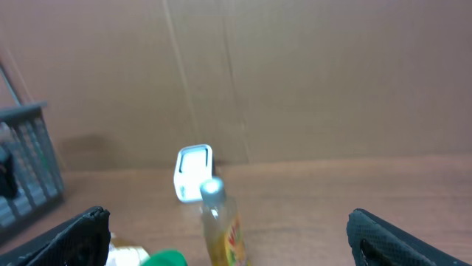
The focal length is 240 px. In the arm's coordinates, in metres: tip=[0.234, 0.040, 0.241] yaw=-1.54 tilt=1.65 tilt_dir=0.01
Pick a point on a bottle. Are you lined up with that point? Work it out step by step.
Bottle: at (220, 217)
Spot straight below the gripper: below the picture
Error right in the picture ≈ -0.043 m
Error up in the picture ≈ 0.167 m
Picture right, in the arm's axes = (cos(yaw), sin(yaw)) = (cos(-1.54), sin(-1.54)) = (0.031, -1.000)
Picture up, in the arm's axes = (-sin(yaw), cos(yaw)) = (1.000, 0.031)
Move = error right * picture right + error up * picture up = -0.043 * (0.031, -1.000) + 0.167 * (1.000, 0.031) = (0.166, 0.048) m
Goal = tip + move = (0.234, 0.040) + (0.166, 0.048) = (0.400, 0.088) m
Distance to move = sqrt(0.166^2 + 0.048^2) = 0.173 m
Lined up (within 0.02 m)? 0.173 >= 0.02, so no
